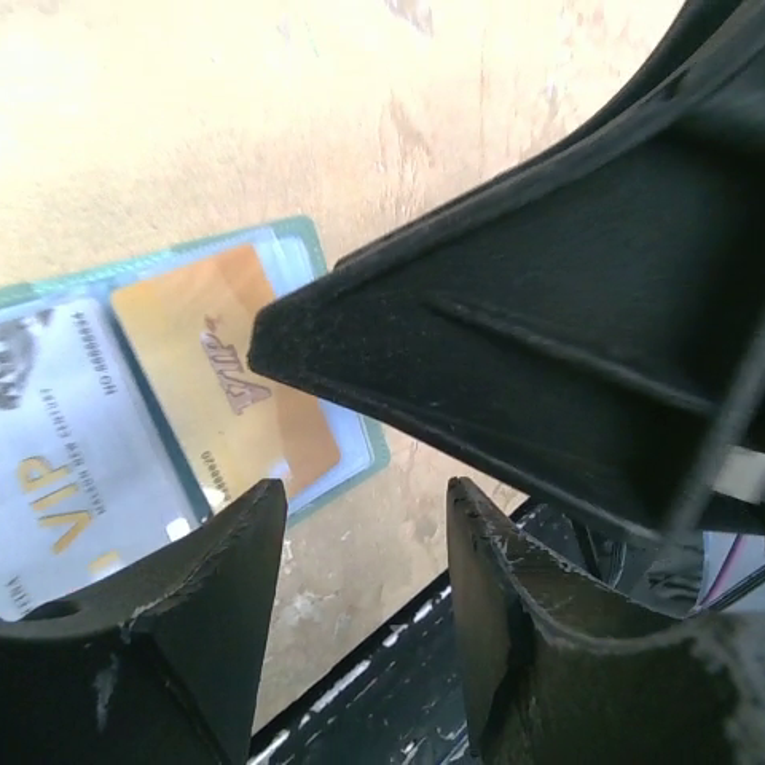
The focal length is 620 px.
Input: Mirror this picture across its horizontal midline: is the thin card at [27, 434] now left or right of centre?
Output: left
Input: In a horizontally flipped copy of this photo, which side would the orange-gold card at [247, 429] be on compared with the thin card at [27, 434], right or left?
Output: left
